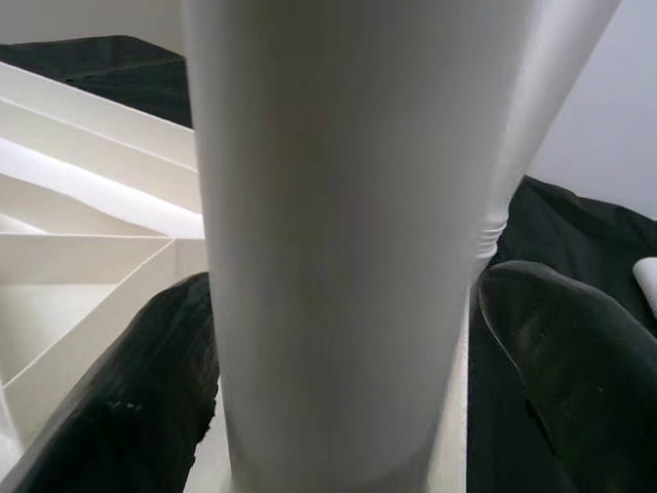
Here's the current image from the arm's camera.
Question: Find the depth of the spot at (387, 69).
Answer: Around 52 mm.

Question: Depth estimate for the spot at (535, 178), please.
Answer: About 462 mm from the camera.

Question: Okay, how far behind the spot at (618, 359) does the spot at (522, 288) sit?
Answer: 23 mm.

Question: What's the depth to the spot at (652, 357)?
Answer: Around 61 mm.

Question: How distant is the spot at (535, 178) from the spot at (522, 288)?
Answer: I'd say 429 mm.

Question: What's the camera depth reading for the spot at (146, 330)?
Answer: Approximately 68 mm.

